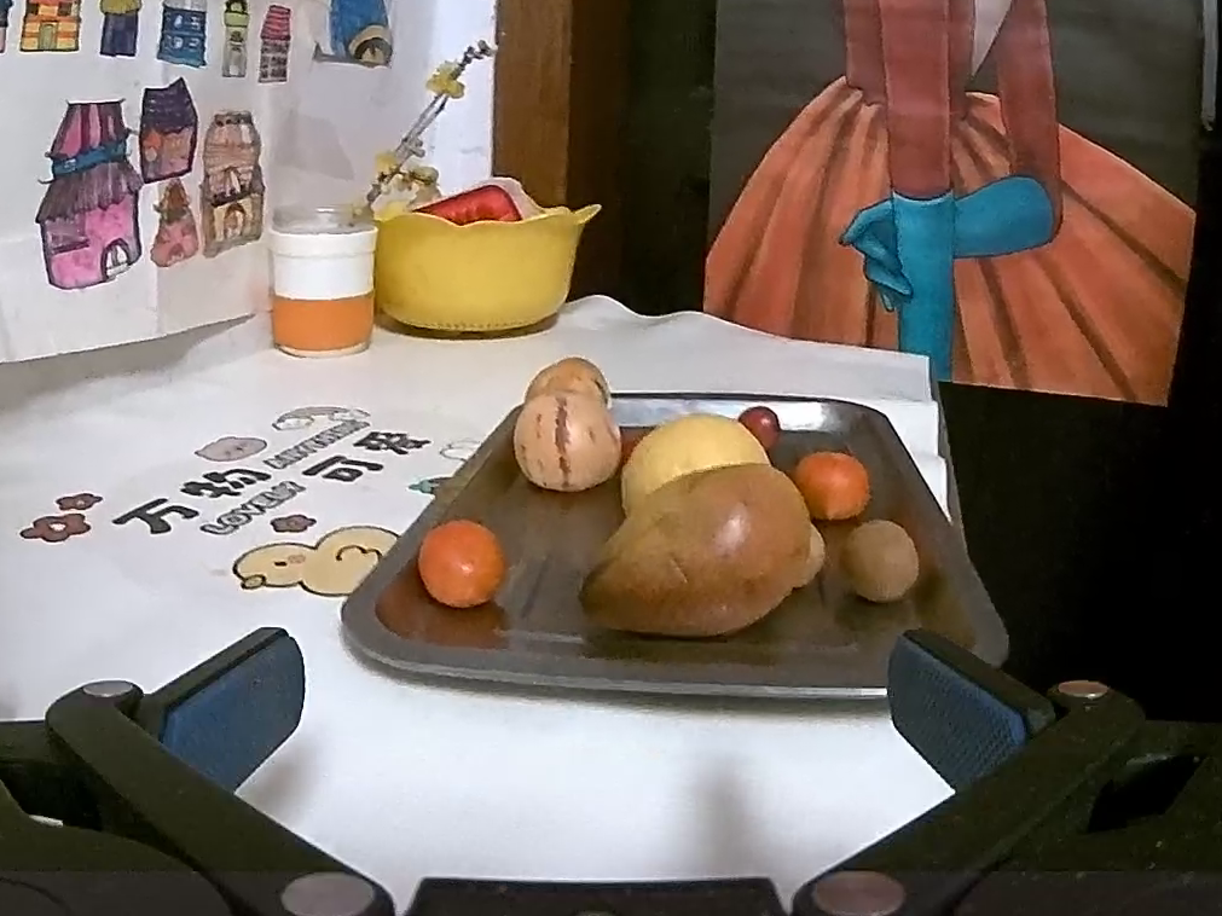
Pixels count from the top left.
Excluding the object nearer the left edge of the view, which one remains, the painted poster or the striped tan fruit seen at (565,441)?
the painted poster
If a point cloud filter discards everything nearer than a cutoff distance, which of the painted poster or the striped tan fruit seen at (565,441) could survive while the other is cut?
the painted poster
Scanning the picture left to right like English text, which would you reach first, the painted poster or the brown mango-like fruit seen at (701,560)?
the brown mango-like fruit
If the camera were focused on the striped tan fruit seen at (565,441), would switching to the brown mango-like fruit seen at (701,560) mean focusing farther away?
no
